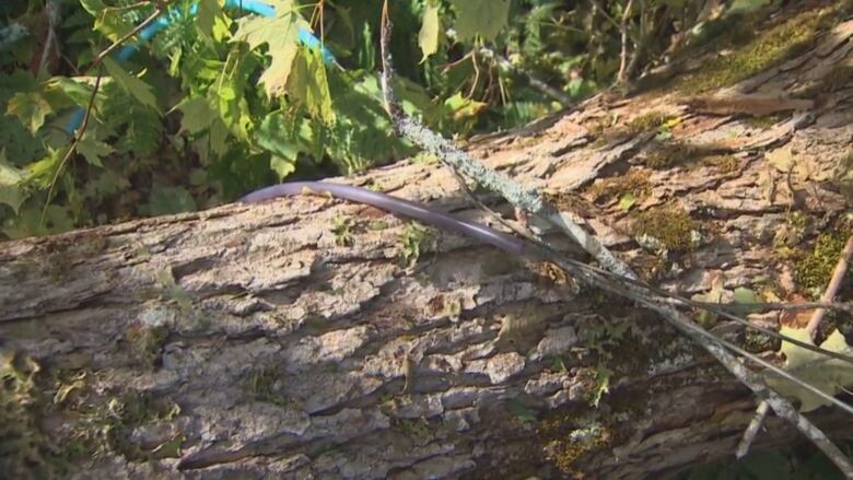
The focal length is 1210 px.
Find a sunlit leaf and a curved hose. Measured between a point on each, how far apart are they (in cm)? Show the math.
Sunlit leaf: at (131, 84), depth ~ 123.3 cm
Curved hose: at (394, 208), depth ~ 107.5 cm
Offset in the image plane ~ 30.1 cm
Depth offset = 123.3 - 107.5 = 15.8 cm
Total distance = sqrt(offset in the image plane**2 + depth offset**2) = sqrt(30.1**2 + 15.8**2) = 34.0 cm
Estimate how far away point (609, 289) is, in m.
1.047
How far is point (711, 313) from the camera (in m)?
1.057
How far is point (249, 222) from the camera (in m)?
1.062
